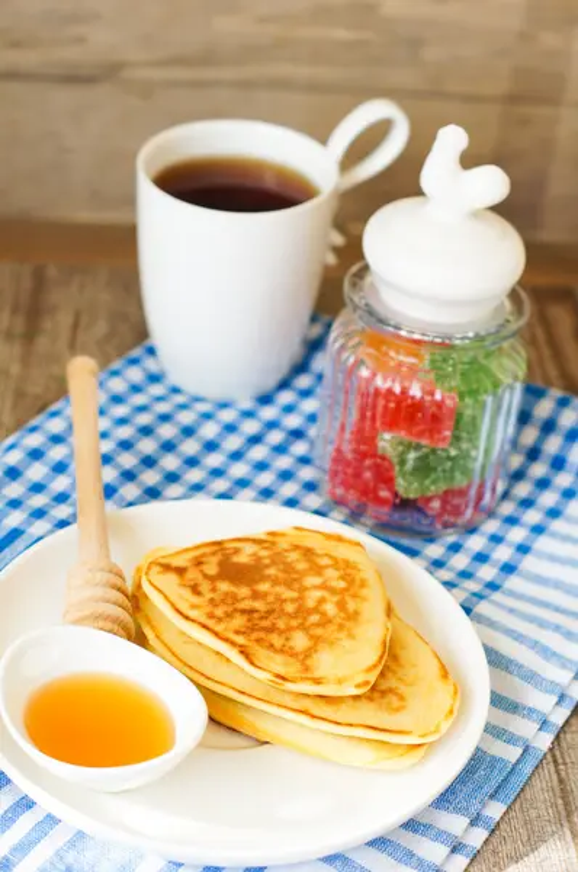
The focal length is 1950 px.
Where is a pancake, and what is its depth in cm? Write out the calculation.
Pixel: (369, 714)
Endpoints: (148, 644), (456, 708)
Span in the image = √((456 - 148)² + (708 - 644)²) = 315 px
Real span ≈ 10.9 cm
Depth = focal length × real span / span in the image = 1950 × 10.9 / 315 = 67.5 cm
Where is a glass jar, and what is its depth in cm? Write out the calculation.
Pixel: (418, 414)
Endpoints: (366, 266), (410, 534)
Span in the image = √((410 - 366)² + (534 - 266)²) = 272 px
Real span ≈ 11.0 cm
Depth = focal length × real span / span in the image = 1950 × 11.0 / 272 = 78.9 cm
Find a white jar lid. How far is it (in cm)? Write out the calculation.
Pixel: (446, 243)
Endpoints: (432, 326), (465, 131)
Span in the image = √((465 - 432)² + (326 - 131)²) = 198 px
Real span ≈ 7.7 cm
Depth = focal length × real span / span in the image = 1950 × 7.7 / 198 = 75.8 cm
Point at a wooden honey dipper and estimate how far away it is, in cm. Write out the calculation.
Pixel: (93, 539)
Endpoints: (79, 356), (105, 630)
Span in the image = √((105 - 79)² + (630 - 356)²) = 275 px
Real span ≈ 10.2 cm
Depth = focal length × real span / span in the image = 1950 × 10.2 / 275 = 72.3 cm
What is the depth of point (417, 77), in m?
0.986
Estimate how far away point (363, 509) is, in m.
0.814
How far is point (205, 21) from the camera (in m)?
0.965
